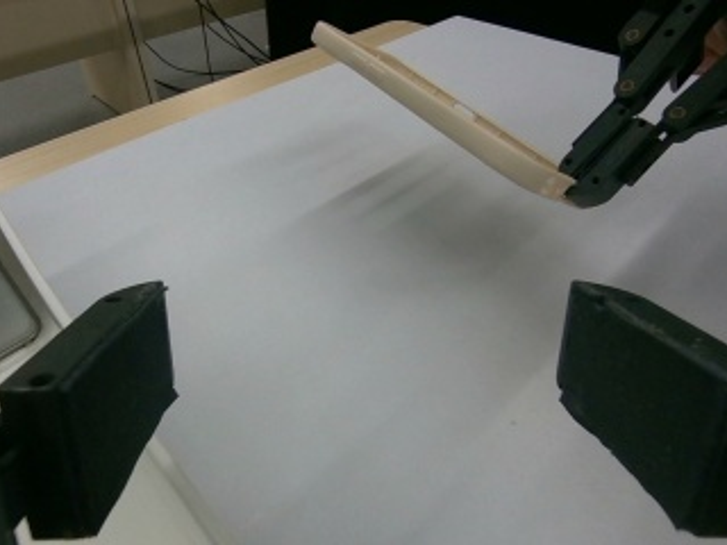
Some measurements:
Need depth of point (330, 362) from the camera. approximately 0.242 m
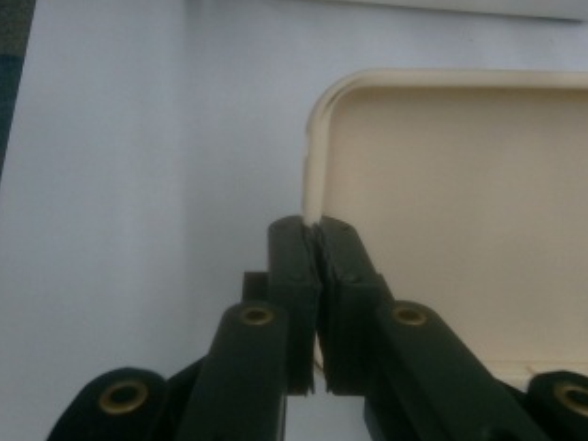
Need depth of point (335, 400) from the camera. approximately 0.170 m
